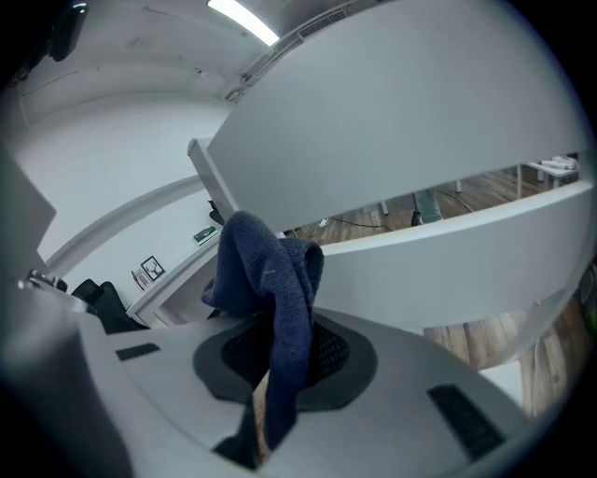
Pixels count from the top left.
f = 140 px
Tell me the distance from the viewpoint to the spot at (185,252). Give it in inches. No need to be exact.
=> 50 in
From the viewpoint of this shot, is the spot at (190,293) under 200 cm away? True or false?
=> True
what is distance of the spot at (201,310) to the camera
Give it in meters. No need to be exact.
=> 1.27 m
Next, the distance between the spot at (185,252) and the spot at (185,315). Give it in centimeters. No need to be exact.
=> 65 cm
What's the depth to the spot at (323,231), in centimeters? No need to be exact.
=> 190 cm
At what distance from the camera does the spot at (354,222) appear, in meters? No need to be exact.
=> 1.62 m
